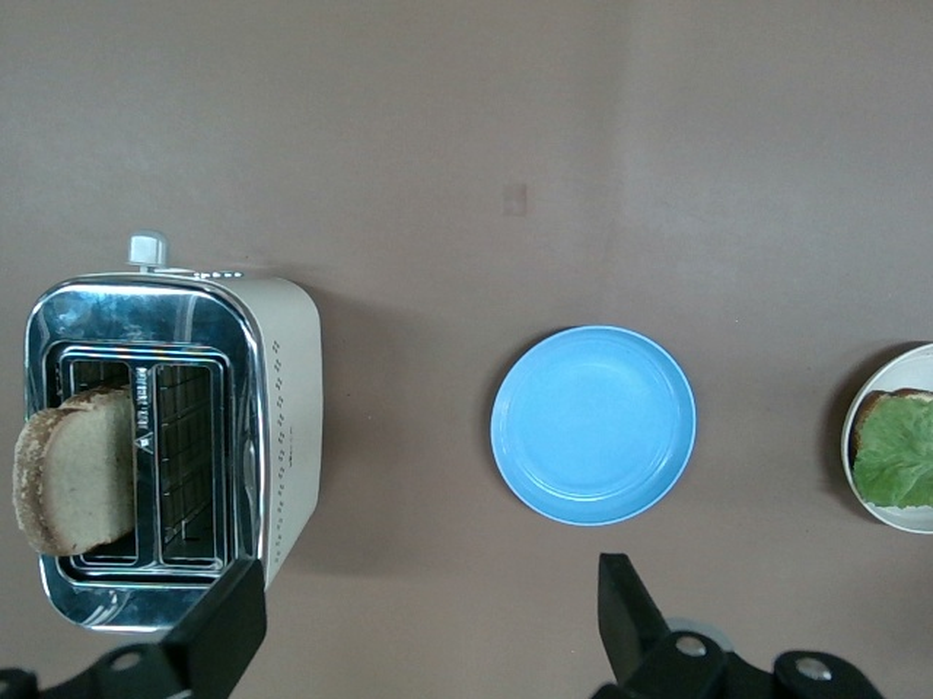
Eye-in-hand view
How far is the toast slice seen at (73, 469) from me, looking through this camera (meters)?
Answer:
Roughly 0.343 meters
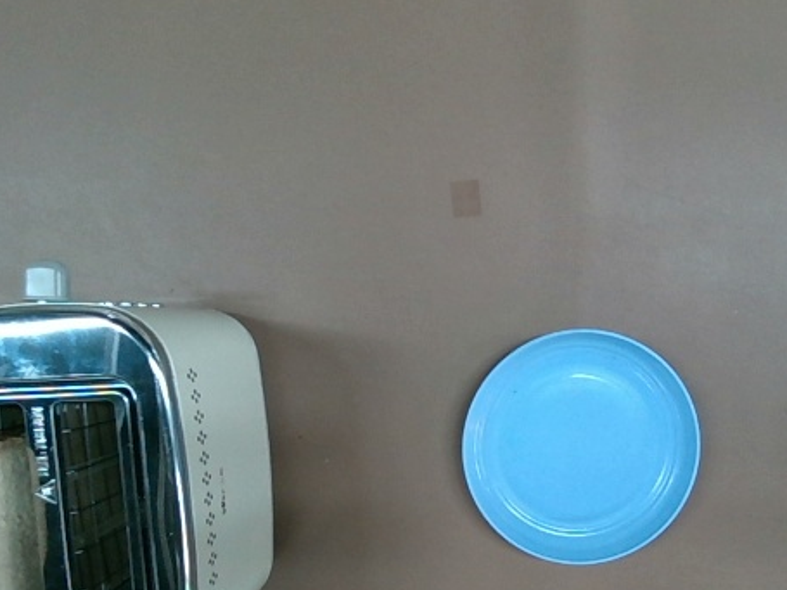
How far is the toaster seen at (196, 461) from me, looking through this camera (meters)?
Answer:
Roughly 0.410 meters
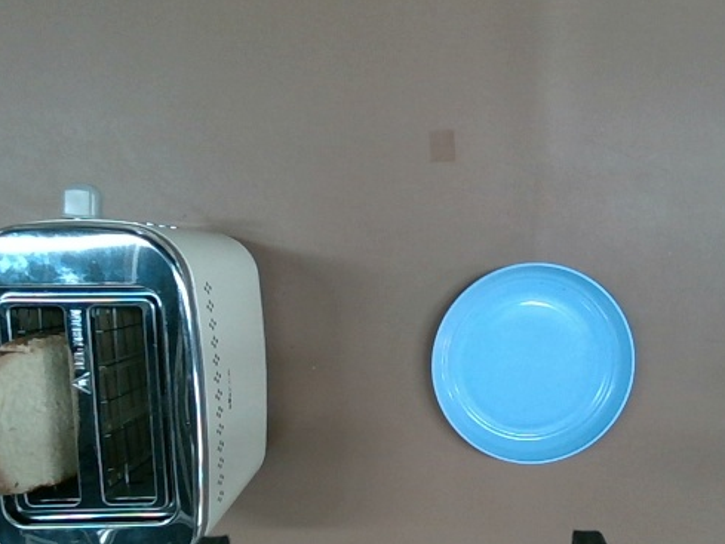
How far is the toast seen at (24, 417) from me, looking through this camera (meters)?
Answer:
Roughly 0.368 meters
